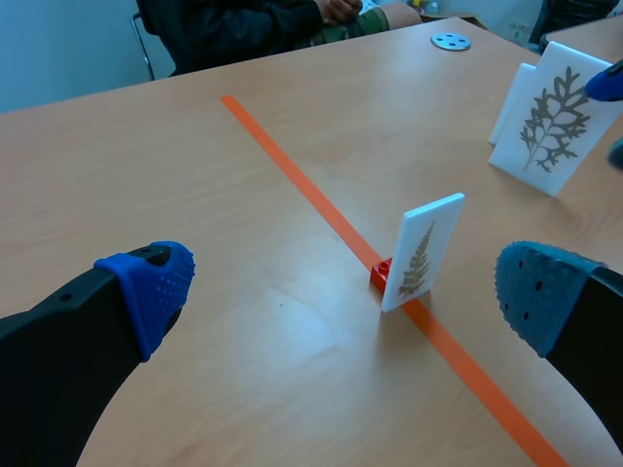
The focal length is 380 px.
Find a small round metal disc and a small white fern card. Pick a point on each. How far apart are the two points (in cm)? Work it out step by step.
Small round metal disc: pixel (449, 41), depth ≈ 68.5 cm
Small white fern card: pixel (426, 228), depth ≈ 27.8 cm
Gap across the image ≈ 38.7 cm
Depth gap = 68.5 - 27.8 = 40.7 cm
Distance = sqrt(gap across the image^2 + depth gap^2) = sqrt(38.7^2 + 40.7^2) = 56.2 cm
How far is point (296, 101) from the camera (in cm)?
53.8
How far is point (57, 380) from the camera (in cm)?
6.7
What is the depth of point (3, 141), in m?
0.457
